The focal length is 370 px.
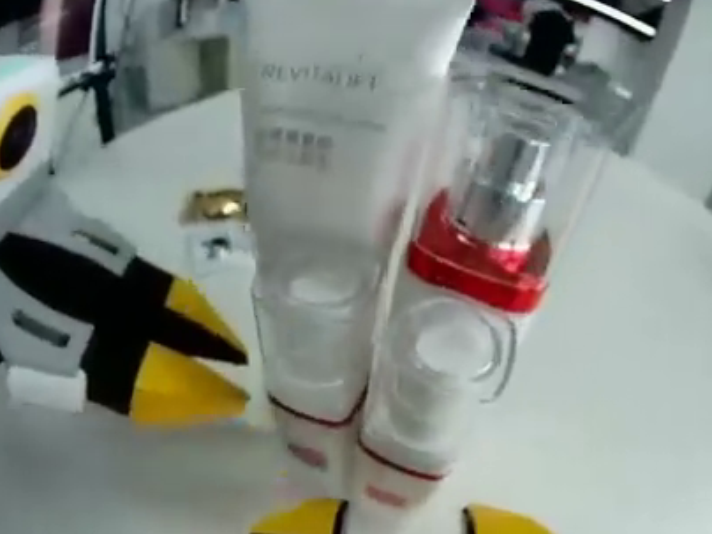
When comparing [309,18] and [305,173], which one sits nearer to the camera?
[309,18]

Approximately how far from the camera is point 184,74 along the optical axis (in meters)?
2.99

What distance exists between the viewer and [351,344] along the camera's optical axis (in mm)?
88

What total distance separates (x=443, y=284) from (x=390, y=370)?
0.03 metres

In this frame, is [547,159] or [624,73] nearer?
[547,159]

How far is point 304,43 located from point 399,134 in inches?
1.38

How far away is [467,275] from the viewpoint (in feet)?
0.28

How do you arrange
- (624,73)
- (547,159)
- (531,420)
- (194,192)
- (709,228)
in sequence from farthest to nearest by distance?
(624,73), (709,228), (194,192), (531,420), (547,159)

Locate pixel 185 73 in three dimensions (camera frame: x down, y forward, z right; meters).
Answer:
(-1.903, 2.980, -1.649)

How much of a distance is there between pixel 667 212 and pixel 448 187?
72.4cm

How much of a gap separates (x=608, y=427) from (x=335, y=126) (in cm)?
23.5

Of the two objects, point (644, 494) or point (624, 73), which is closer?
point (644, 494)

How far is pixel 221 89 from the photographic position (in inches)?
121.28

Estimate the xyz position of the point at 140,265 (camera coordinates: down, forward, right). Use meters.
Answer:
(-0.005, 0.147, -0.095)

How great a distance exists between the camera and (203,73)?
118.44 inches

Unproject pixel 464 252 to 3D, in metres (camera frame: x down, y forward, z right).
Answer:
(-0.004, 0.087, 0.026)

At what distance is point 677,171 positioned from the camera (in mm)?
1900

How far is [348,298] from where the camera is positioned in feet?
0.27

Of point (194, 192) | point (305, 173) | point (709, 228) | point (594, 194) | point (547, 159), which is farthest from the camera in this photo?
point (709, 228)

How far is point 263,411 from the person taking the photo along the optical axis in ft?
0.61

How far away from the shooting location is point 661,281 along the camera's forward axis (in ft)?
1.09

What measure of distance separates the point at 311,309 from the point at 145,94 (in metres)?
4.18

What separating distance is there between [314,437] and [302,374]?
0.097 ft
